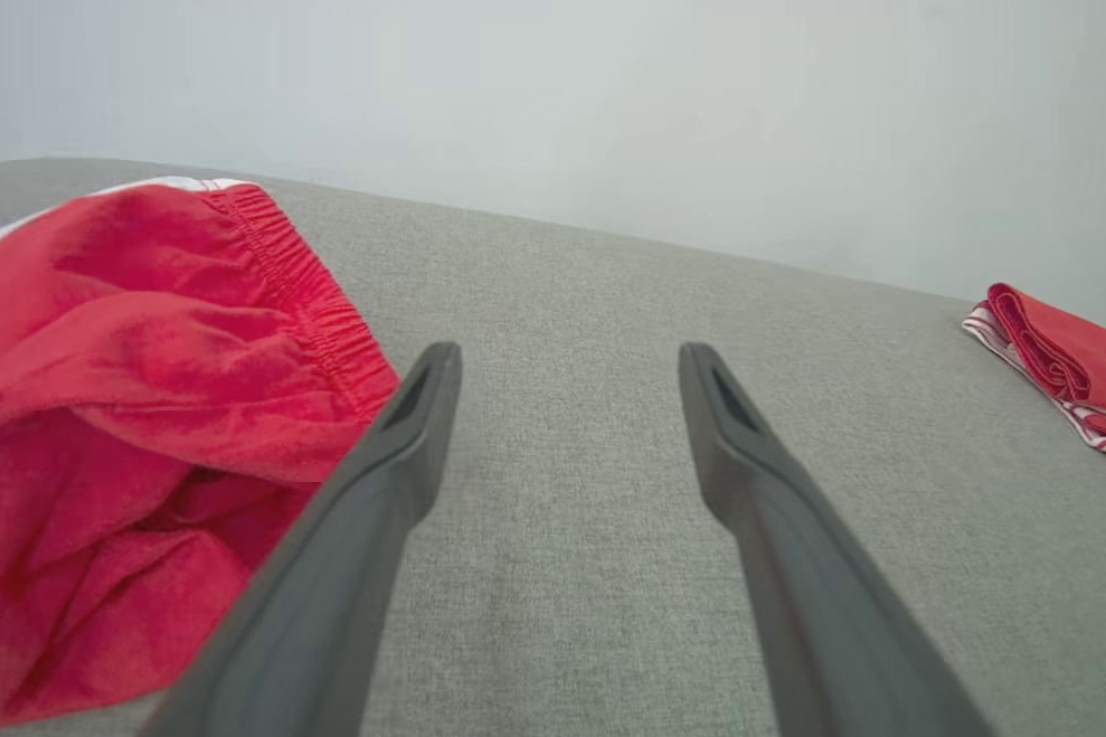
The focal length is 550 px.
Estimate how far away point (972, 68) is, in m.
0.51
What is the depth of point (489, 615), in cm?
16.4
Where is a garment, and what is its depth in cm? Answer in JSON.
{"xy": [115, 377], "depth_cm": 10.5}
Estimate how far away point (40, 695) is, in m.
0.12
